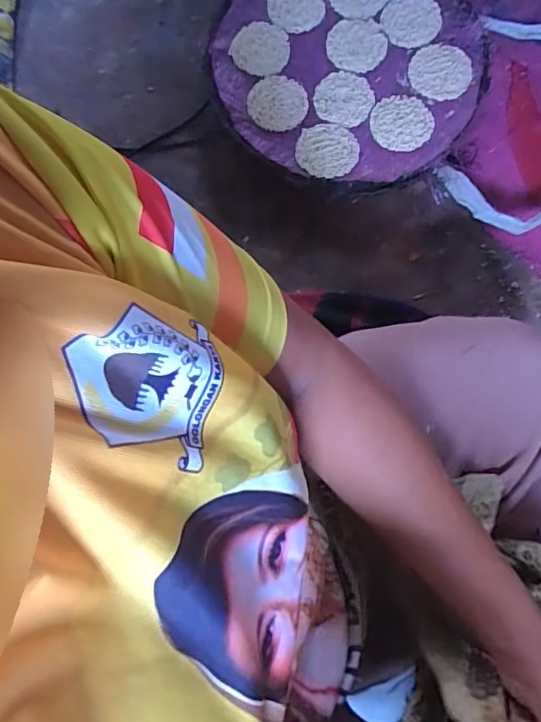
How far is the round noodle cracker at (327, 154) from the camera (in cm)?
64.6
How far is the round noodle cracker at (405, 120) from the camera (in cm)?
64.2
